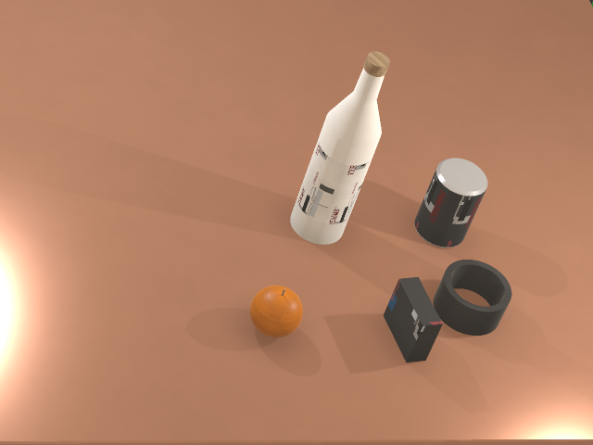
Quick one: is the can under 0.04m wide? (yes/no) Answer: No.
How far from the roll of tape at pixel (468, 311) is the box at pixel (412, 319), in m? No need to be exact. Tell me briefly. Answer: It's about 0.1m.
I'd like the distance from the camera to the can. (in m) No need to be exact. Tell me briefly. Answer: The depth is 2.5m.
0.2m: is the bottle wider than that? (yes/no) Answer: No.
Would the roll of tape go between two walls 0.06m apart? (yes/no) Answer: No.
